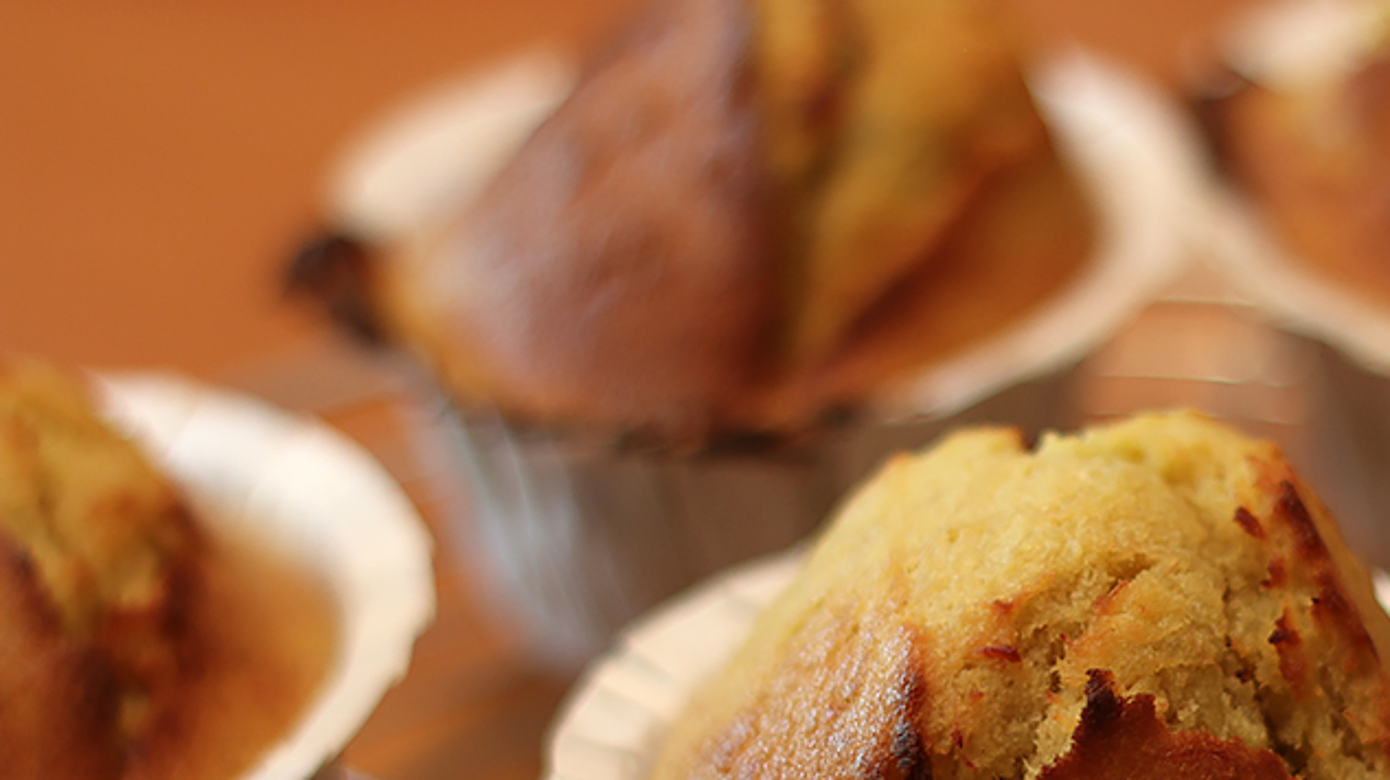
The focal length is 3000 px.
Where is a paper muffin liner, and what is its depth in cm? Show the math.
Position in the image: (744, 502)
Opposite edges: (435, 452), (1180, 237)
Size in the image = √((1180 - 435)² + (452 - 237)²) = 775 px
Actual size ≈ 7.2 cm
Depth = focal length × actual size / size in the image = 3000 × 7.2 / 775 = 27.9 cm
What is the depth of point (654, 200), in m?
0.269
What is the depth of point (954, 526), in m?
0.204
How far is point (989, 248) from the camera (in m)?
0.279
